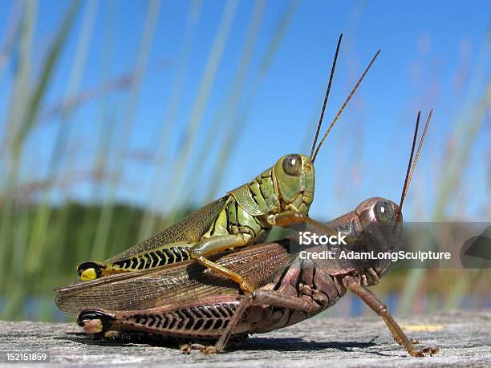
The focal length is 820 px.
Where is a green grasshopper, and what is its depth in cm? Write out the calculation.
Pixel: (231, 215)
Opposite edges: (84, 280), (378, 54)
Size in pixels = √((378 − 84)² + (280 − 54)²) = 371 px
Real size ≈ 4.9 cm
Depth = focal length × real size / size in pixels = 820 × 4.9 / 371 = 10.8 cm
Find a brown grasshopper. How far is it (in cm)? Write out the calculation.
Pixel: (223, 301)
Opposite edges: (79, 323), (396, 243)
Size in pixels = √((396 − 79)² + (323 − 243)²) = 327 px
Real size ≈ 3.7 cm
Depth = focal length × real size / size in pixels = 820 × 3.7 / 327 = 9.3 cm
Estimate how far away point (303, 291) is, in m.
0.092
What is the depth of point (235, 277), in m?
0.092
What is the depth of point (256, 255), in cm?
9.5
